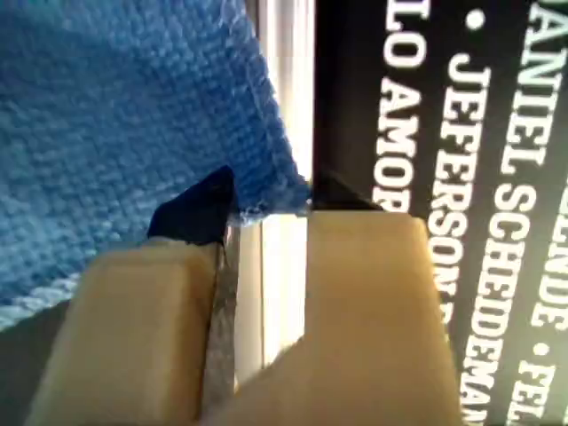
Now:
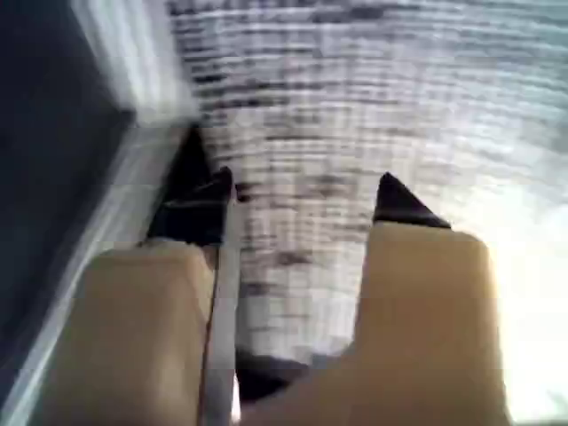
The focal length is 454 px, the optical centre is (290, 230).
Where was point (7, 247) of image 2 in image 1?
out of view
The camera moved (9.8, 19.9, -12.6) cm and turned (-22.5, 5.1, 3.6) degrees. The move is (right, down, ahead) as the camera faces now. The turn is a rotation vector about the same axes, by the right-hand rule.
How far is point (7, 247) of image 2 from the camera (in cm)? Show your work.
In image 1: out of view, so can't triangulate
Depth ≈ 32.4 cm
